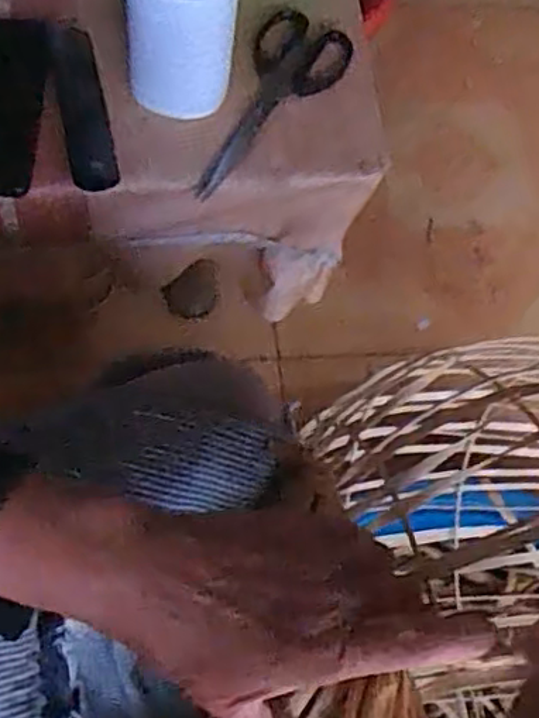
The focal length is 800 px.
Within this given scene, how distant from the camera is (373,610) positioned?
0.391 metres

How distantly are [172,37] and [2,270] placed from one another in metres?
0.267

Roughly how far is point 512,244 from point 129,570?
0.896m

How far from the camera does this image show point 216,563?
0.377 meters

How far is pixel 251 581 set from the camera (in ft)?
1.239

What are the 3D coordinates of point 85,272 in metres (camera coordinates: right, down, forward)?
(-0.169, -0.079, 0.726)

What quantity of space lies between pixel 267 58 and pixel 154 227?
17.3cm

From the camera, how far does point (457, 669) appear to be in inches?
15.71

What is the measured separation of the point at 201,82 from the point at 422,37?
2.496ft

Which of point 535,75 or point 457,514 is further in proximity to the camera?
point 535,75

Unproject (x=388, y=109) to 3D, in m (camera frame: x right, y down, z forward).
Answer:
(0.177, -0.377, 1.212)

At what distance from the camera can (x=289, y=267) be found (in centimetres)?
72.8

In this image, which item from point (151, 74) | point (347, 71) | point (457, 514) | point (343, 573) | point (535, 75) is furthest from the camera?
point (535, 75)

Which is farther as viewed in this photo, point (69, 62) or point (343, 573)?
point (69, 62)

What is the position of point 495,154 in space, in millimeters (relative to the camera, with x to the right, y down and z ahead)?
(333, -304, 1200)

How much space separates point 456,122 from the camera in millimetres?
1211

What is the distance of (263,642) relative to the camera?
37.1 centimetres

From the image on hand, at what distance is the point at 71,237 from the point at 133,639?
0.388 m

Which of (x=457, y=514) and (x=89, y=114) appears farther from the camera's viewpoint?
(x=457, y=514)

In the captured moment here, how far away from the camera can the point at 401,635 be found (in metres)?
0.387

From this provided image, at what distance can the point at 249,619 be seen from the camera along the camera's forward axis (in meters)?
0.371

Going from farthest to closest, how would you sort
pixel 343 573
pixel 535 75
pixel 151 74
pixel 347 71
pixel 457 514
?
pixel 535 75, pixel 457 514, pixel 347 71, pixel 151 74, pixel 343 573

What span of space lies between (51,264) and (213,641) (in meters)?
0.429
